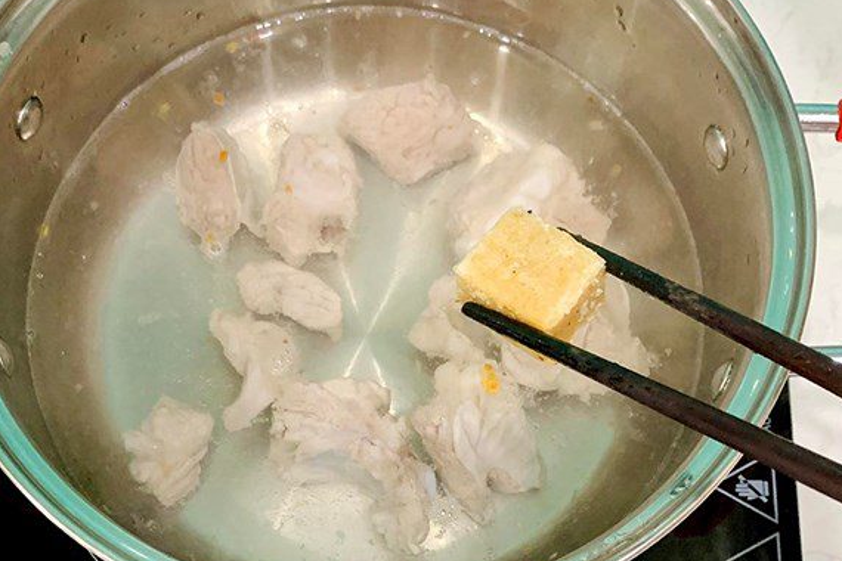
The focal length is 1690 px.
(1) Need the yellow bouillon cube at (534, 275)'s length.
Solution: 3.1 cm
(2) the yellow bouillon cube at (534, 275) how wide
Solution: 2.2 cm
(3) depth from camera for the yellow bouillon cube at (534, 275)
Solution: 37.2 cm
